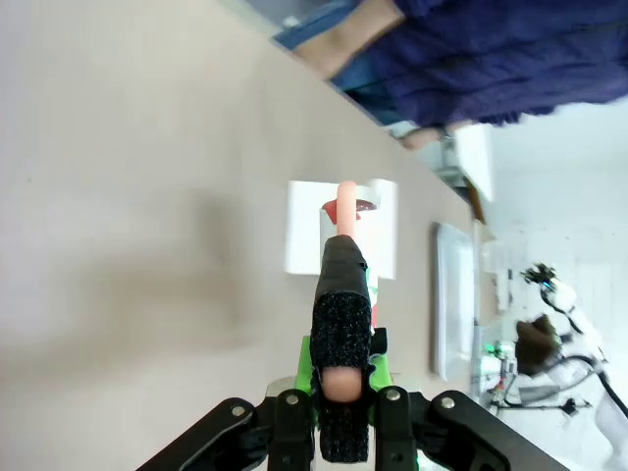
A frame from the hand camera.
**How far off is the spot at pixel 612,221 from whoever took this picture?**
2705 millimetres.

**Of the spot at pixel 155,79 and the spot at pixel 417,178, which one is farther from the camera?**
The spot at pixel 417,178.

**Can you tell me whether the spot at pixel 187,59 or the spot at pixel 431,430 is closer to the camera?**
The spot at pixel 431,430.

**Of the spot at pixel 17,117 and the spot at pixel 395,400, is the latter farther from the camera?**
No.

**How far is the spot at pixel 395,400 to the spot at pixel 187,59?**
315 millimetres.

